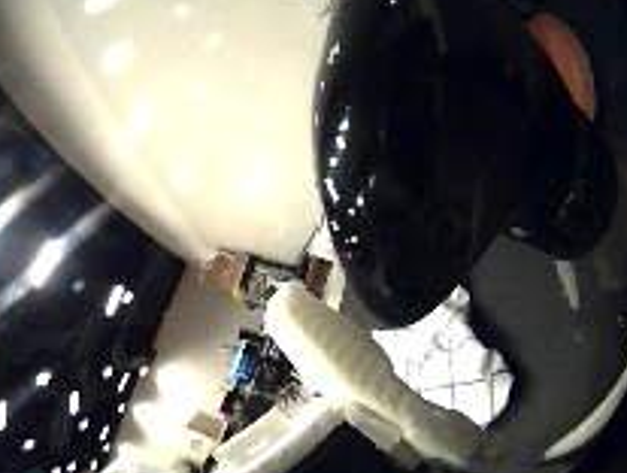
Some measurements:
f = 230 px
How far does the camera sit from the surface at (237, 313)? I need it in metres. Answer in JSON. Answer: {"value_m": 5.201}
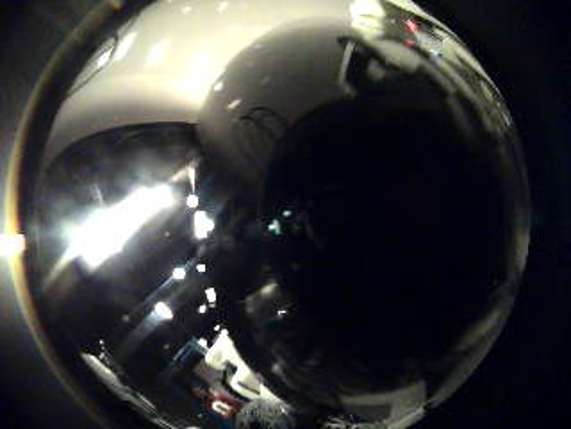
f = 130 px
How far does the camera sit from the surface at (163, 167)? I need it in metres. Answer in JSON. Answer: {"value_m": 2.310}
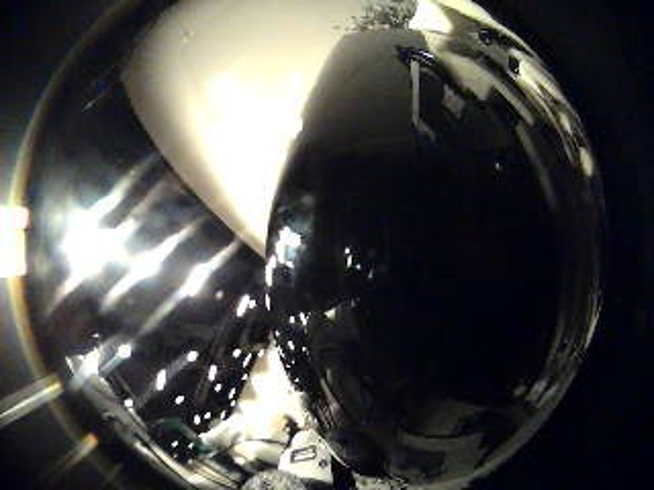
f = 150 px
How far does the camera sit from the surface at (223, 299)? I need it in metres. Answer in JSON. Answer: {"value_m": 3.352}
